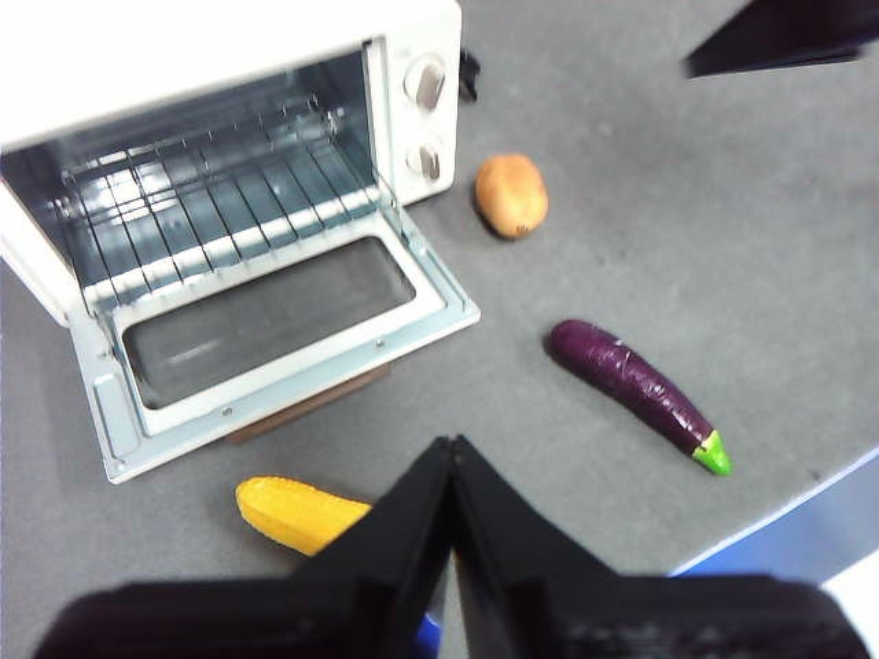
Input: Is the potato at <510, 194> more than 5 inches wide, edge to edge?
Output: No.
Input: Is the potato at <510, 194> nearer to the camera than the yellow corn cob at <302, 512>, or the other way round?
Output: The yellow corn cob is in front.
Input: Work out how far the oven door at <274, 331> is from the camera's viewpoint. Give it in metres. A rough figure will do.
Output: Close to 0.55 metres.
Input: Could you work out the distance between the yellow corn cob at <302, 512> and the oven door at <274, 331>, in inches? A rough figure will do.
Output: Somewhere around 7 inches.
